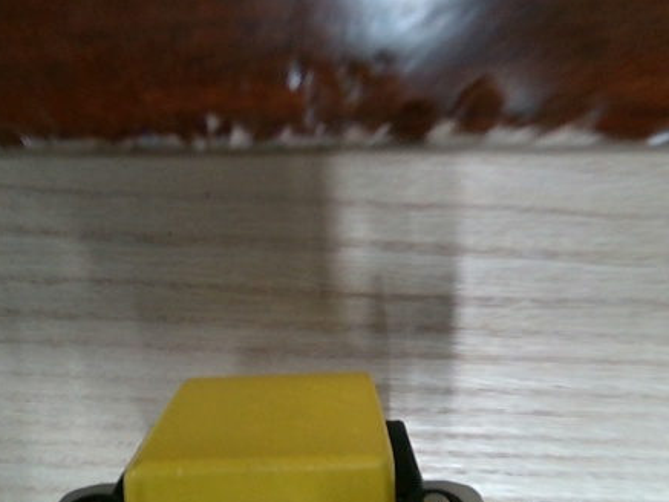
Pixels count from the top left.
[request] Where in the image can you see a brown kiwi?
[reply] This image doesn't seem to have a brown kiwi in it.
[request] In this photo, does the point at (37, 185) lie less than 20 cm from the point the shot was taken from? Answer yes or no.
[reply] Yes
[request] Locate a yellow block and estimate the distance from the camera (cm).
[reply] (261, 485), 10.8 cm
